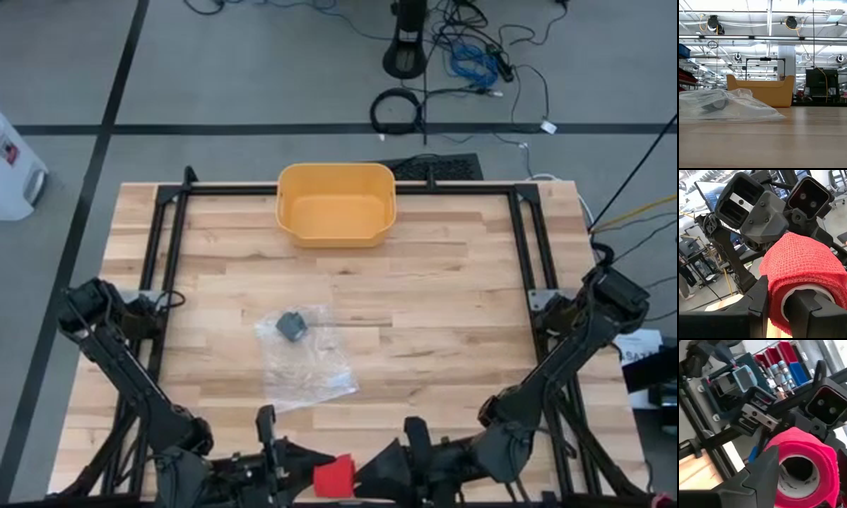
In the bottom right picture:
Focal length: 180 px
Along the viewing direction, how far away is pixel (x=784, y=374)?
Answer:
2.32 metres
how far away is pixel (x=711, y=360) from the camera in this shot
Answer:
3.02 metres
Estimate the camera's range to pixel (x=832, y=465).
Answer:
0.10 metres
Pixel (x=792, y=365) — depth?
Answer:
3.87 metres
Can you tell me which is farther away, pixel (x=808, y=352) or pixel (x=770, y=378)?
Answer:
pixel (x=808, y=352)
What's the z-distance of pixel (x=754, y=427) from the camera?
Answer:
0.22 metres
